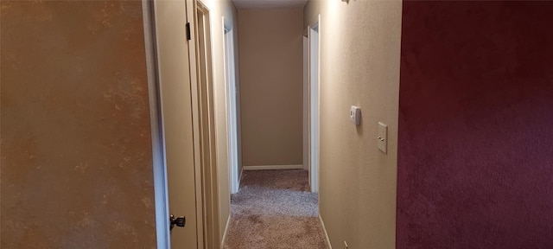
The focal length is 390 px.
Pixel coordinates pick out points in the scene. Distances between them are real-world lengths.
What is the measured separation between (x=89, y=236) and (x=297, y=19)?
13.2 ft

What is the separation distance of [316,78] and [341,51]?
1.92 metres

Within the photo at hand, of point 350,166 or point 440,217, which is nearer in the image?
point 440,217

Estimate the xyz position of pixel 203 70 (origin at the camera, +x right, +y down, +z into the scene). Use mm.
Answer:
(-455, -336, 2428)

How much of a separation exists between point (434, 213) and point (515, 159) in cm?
32

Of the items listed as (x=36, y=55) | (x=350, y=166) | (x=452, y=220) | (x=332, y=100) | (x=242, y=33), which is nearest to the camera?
(x=36, y=55)

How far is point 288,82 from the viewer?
4.96 m

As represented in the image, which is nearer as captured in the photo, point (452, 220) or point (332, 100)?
point (452, 220)

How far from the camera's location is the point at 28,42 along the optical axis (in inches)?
44.0

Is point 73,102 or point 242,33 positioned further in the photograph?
point 242,33

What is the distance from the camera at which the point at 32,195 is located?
1.19 meters

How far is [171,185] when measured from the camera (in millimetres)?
1480

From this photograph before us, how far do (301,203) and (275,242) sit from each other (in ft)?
2.97

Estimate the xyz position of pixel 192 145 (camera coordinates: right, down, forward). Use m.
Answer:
(-0.42, 0.11, 1.95)

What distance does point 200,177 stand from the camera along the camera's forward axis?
2258 millimetres

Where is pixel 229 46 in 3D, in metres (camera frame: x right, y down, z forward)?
(-0.47, -0.78, 3.89)

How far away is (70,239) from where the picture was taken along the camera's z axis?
1.21m

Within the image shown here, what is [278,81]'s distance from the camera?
495 centimetres

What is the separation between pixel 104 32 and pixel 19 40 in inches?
9.7

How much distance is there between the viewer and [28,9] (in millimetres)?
1104

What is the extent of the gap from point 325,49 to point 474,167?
1779mm

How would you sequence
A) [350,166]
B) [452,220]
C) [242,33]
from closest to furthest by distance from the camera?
1. [452,220]
2. [350,166]
3. [242,33]

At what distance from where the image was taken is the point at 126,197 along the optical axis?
3.89ft
